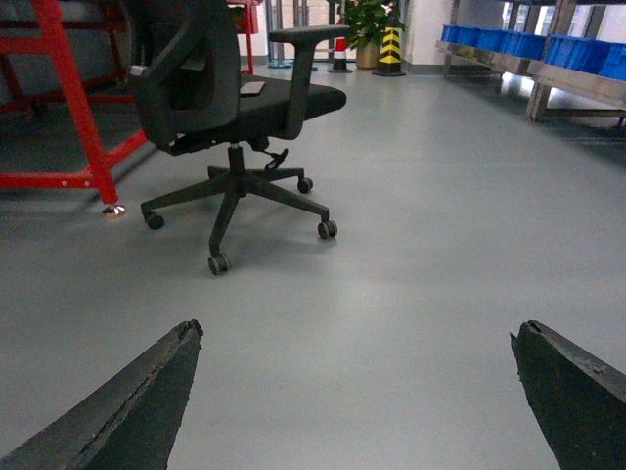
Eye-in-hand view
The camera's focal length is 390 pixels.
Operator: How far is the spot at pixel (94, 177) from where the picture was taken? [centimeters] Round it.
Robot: 134cm
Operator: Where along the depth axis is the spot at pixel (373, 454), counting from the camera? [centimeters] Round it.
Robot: 68cm
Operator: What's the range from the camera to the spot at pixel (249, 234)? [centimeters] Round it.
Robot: 131cm
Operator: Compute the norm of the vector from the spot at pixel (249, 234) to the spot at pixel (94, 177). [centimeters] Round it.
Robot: 58cm
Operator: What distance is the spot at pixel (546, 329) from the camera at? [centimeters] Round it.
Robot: 9cm
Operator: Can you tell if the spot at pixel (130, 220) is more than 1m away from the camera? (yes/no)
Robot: yes
